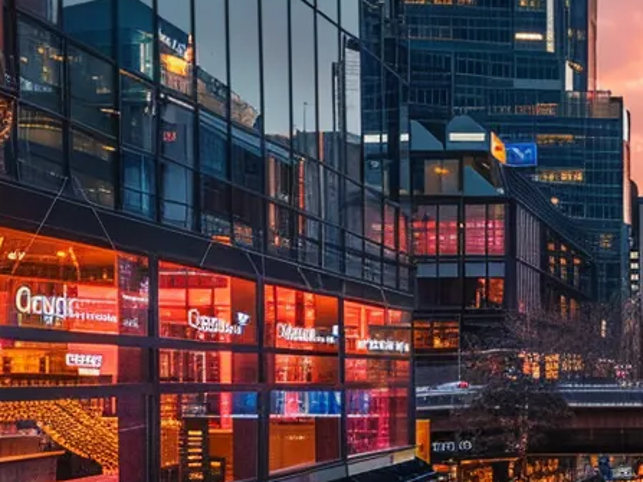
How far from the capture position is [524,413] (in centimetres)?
4247

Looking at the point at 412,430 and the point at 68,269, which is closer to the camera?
the point at 68,269

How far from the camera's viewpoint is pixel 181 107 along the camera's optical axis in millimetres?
17548

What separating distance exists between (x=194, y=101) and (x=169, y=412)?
13.9 feet

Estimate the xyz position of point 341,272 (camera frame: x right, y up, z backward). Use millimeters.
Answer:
(438, -573, -22546)

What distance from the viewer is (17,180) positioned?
44.9 feet

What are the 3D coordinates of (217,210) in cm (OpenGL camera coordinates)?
(-131, 40, -1840)

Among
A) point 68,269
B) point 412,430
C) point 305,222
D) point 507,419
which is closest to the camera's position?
point 68,269

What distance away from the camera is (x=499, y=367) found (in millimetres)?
53678

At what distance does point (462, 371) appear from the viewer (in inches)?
2764

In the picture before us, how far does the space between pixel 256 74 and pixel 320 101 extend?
2.69 metres

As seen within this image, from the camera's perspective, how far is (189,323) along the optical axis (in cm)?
1737

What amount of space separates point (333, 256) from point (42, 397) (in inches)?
347

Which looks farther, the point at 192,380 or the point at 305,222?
the point at 305,222

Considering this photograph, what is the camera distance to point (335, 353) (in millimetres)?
22037

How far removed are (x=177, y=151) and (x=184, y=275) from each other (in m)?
1.63

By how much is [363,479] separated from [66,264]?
388 inches

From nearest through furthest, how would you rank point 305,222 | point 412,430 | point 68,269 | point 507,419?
1. point 68,269
2. point 305,222
3. point 412,430
4. point 507,419

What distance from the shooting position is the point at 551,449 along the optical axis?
43016mm

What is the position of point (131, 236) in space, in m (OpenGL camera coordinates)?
(-2.10, 0.02, -15.90)

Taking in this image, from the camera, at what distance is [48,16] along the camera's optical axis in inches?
580

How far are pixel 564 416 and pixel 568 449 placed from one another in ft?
6.62
